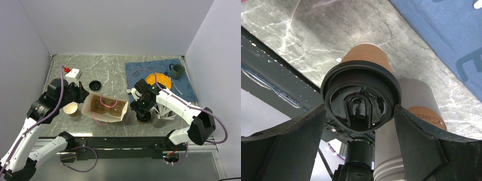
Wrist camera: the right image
Along the approach direction, how far is the black lid @ (361, 97) past the fingertips in millimetres? Answer in JSON.

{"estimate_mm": 5}

Lateral offset, tool tip to the black lid @ (361, 97) in millimetres? Answer in JSON. Positive means right.

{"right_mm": 2}

